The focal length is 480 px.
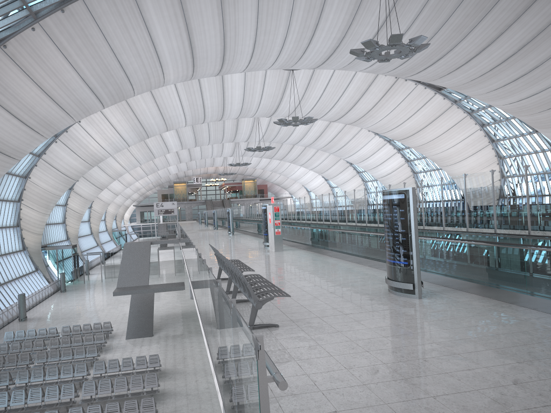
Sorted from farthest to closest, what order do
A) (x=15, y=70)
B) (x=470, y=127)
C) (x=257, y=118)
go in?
(x=257, y=118)
(x=470, y=127)
(x=15, y=70)

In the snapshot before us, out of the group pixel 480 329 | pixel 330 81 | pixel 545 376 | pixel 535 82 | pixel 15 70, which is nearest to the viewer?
pixel 545 376

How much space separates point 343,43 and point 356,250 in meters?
21.2

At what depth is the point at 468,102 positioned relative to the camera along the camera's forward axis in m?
47.0

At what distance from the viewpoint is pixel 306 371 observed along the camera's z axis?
4.79 meters

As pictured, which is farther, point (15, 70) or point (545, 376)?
point (15, 70)

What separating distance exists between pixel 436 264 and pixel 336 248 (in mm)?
5941

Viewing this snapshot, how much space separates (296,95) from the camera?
4719cm

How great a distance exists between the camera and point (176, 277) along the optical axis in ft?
166

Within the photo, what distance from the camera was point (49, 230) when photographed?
5374 cm

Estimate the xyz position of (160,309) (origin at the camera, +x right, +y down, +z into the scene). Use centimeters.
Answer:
(-820, 732, 3389)

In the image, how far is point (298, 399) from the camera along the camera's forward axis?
409cm

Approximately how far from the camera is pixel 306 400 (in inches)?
160

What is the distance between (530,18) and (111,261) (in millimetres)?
43120

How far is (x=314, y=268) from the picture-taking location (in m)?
12.8

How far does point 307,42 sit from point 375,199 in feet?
58.8

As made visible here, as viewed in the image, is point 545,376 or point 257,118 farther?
point 257,118

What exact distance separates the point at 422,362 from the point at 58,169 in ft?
146

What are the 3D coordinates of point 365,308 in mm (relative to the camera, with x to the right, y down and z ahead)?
(1422, 1609, 7528)

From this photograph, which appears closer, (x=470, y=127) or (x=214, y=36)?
(x=214, y=36)

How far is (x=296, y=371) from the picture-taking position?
481cm

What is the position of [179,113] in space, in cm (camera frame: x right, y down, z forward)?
(-924, -898, 4588)

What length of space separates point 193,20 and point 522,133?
3507 centimetres
